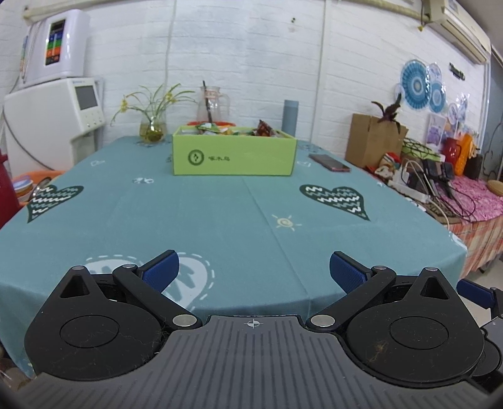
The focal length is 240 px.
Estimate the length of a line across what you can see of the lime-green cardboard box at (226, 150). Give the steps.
Real size ≈ 27.7 cm
Edge pixels: (173, 150), (295, 150)
Size in pixels = 295 - 173 = 122 px
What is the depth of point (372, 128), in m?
0.95
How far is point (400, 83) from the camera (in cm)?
103.3
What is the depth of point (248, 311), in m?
0.20
